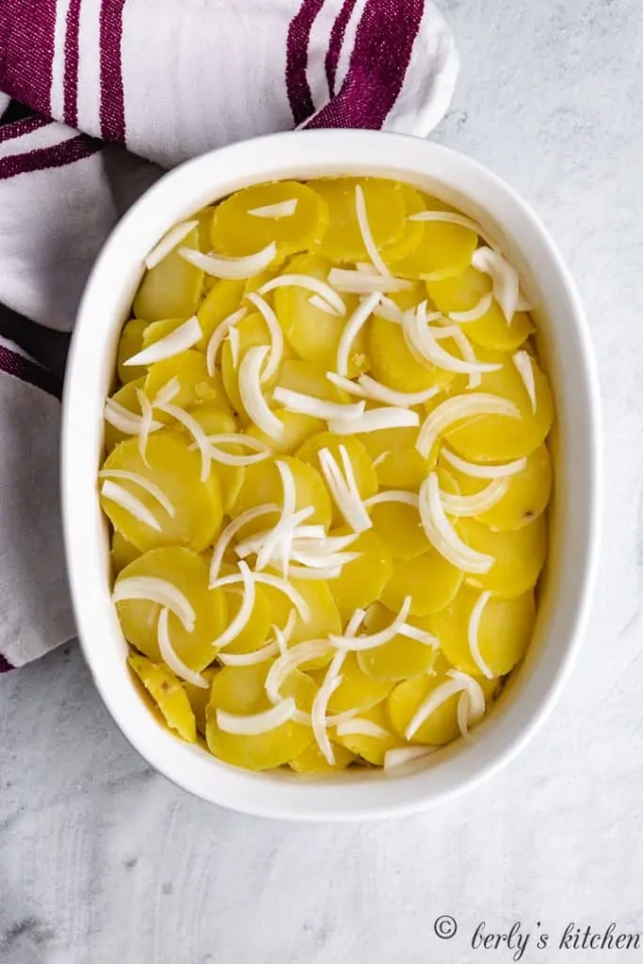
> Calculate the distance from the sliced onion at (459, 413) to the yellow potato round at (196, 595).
138 mm
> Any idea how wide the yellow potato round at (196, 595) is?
56 mm
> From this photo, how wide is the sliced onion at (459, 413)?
10 mm
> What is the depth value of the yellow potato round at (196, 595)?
751 mm
